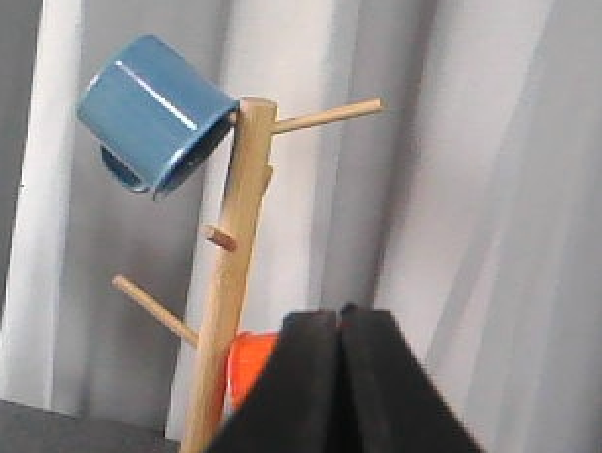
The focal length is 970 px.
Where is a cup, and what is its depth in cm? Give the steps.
Pixel: (156, 115)
Edges: (97, 76), (202, 160)
Span in the image = √((202 − 97)² + (160 − 76)²) = 134 px
Real span ≈ 7.4 cm
Distance from the camera = focal length × real span / span in the image = 970 × 7.4 / 134 = 53.6 cm
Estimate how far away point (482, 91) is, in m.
0.623
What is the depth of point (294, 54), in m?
0.645
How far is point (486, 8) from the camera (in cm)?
61.3
